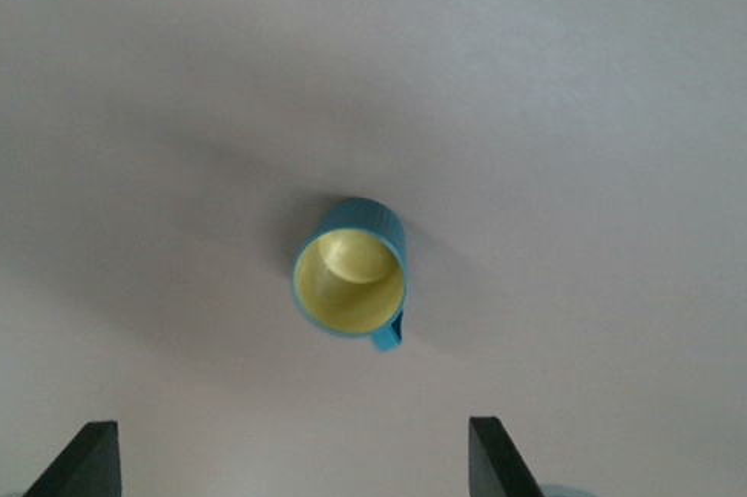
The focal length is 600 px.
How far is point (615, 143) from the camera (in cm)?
45.0
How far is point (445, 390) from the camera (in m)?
0.523
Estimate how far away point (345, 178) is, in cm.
48.6
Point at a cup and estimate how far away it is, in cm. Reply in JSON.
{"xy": [352, 264], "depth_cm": 50.1}
